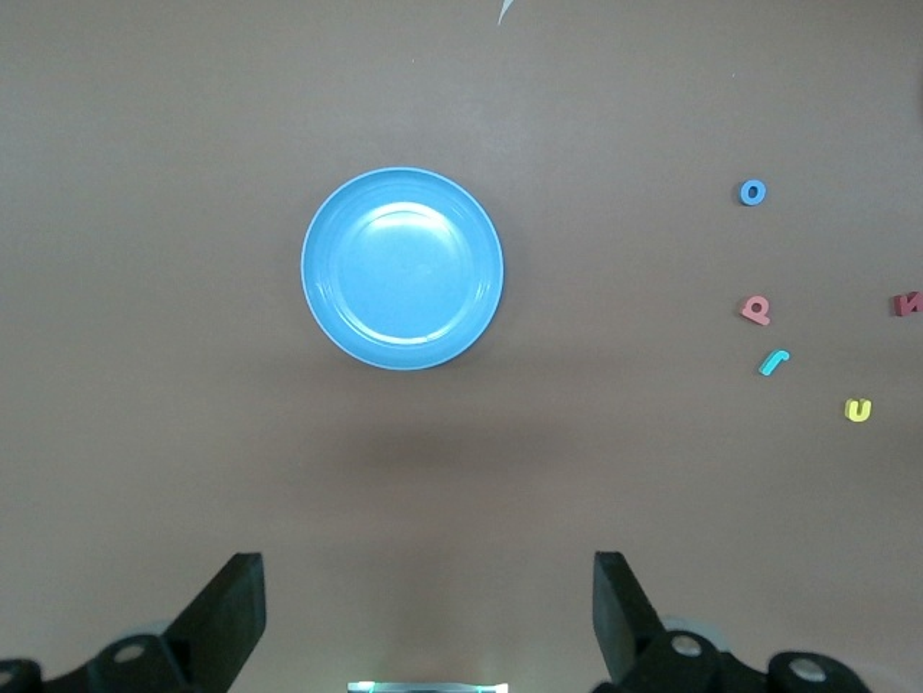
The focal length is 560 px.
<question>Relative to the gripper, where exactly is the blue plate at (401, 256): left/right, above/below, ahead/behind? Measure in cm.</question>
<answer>5.5 left, then 12.4 up, then 40.8 forward</answer>
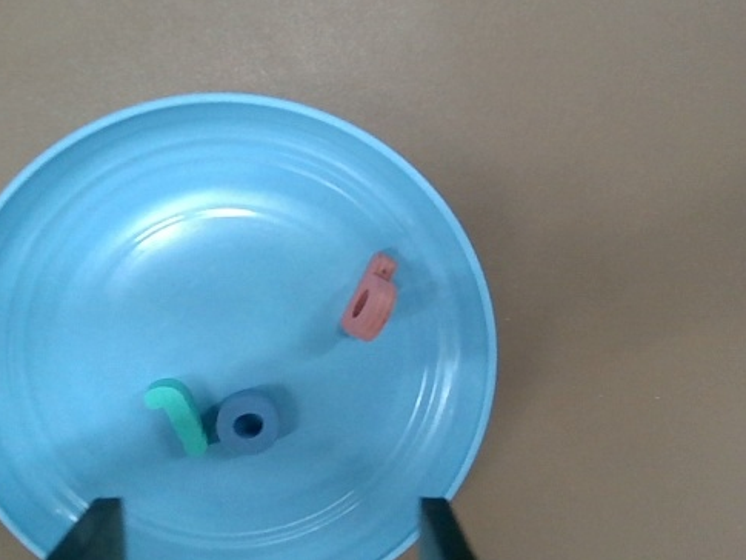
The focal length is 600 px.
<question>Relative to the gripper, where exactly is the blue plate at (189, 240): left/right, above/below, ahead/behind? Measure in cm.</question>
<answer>3.4 left, then 7.6 up, then 6.6 forward</answer>
